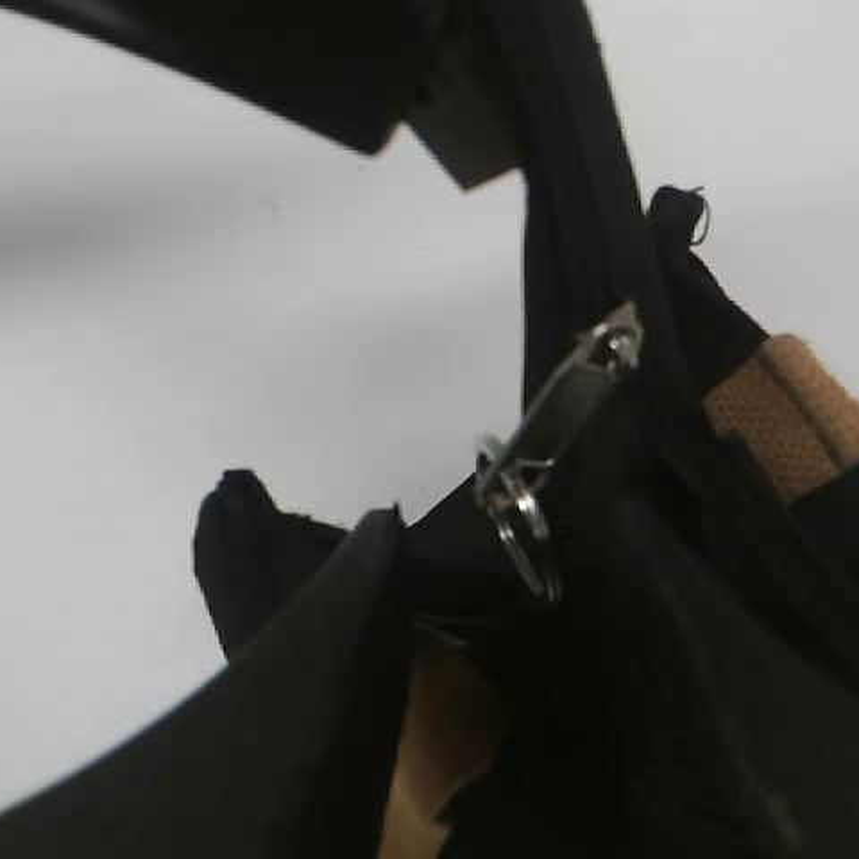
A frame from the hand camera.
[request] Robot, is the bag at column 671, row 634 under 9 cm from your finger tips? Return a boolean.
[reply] true
